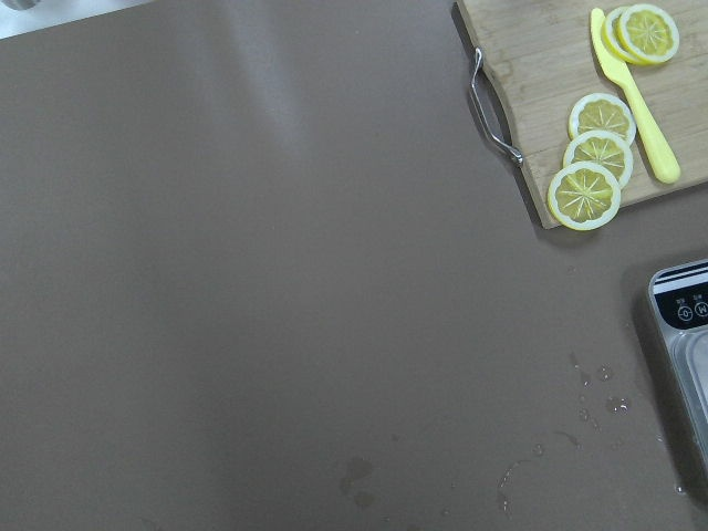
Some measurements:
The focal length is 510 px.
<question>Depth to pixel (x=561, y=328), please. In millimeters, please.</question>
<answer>433</answer>
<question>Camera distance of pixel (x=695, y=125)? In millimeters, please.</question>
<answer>446</answer>
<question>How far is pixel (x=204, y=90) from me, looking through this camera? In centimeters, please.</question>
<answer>47.4</answer>
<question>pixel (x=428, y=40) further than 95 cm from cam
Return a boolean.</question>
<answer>false</answer>
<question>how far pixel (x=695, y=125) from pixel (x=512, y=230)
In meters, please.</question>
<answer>0.184</answer>
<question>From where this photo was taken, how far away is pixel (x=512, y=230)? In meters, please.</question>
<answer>0.448</answer>
